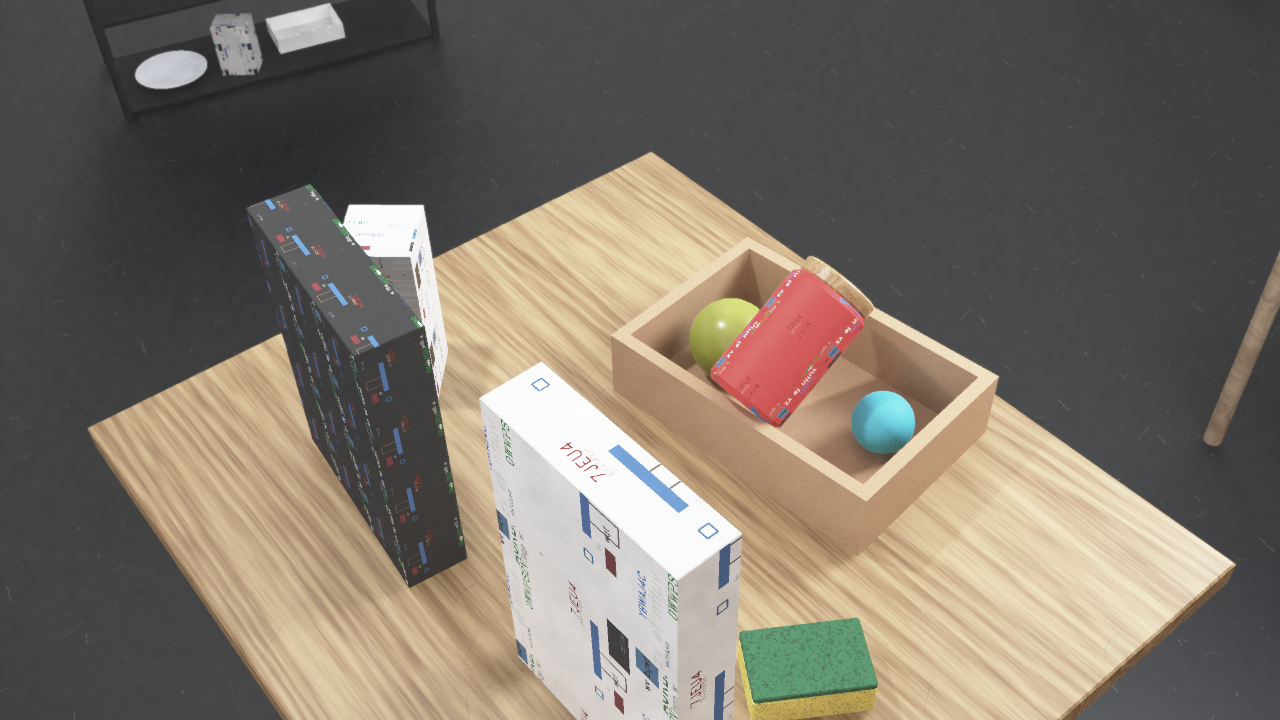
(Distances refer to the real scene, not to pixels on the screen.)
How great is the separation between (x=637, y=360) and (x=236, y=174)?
172.3cm

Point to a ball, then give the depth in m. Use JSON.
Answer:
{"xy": [883, 422], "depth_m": 1.194}

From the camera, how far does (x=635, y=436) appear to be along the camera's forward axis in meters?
1.260

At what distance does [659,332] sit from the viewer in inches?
50.78

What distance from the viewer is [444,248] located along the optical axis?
252.0 centimetres

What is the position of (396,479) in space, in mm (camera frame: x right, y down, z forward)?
(-193, 95, 1046)

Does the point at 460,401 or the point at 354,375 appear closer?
the point at 354,375

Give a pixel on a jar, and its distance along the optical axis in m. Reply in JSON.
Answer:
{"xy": [792, 341], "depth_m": 1.150}

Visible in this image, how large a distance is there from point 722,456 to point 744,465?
28mm

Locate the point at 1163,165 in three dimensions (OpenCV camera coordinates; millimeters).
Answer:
(1057, -393, 2661)

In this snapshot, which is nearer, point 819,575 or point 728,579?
point 728,579

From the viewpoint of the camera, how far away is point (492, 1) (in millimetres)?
3190

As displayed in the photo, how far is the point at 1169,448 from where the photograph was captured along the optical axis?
6.952 ft

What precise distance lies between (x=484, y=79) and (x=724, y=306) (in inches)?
71.84

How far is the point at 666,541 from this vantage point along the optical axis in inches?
30.82

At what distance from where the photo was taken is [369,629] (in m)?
1.109

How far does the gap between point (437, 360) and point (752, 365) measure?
0.328 metres

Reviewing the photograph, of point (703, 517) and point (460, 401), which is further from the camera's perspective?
point (460, 401)

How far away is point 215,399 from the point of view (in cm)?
130.7
